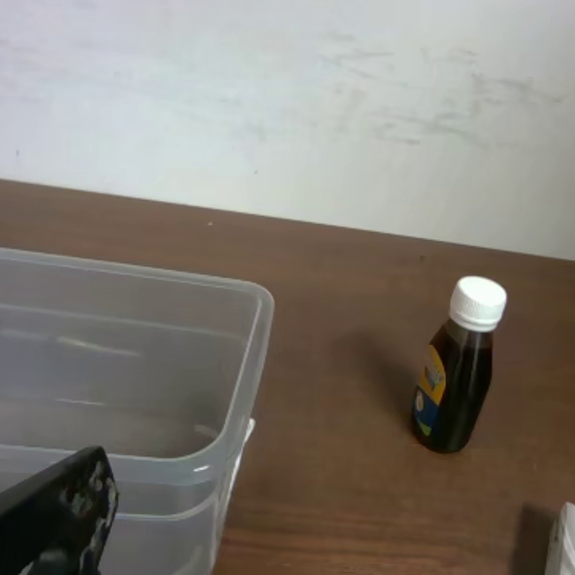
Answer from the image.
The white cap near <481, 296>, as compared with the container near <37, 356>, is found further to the right in the image.
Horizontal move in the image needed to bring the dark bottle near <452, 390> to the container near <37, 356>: left.
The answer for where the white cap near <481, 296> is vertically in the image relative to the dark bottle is up.
